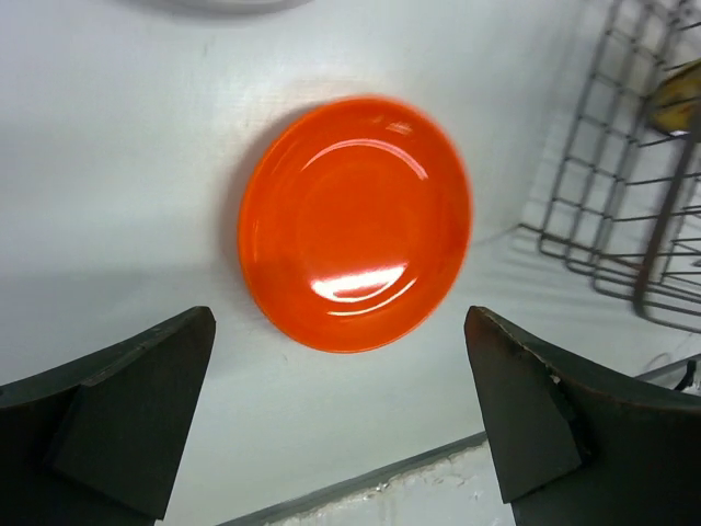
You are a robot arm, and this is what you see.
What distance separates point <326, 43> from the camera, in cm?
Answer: 23.1 centimetres
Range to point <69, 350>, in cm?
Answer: 21.3 centimetres
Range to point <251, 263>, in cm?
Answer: 23.1 centimetres
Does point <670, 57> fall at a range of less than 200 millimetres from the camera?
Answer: no
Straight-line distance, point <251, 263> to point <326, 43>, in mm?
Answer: 126 millimetres
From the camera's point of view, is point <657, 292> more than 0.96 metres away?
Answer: no
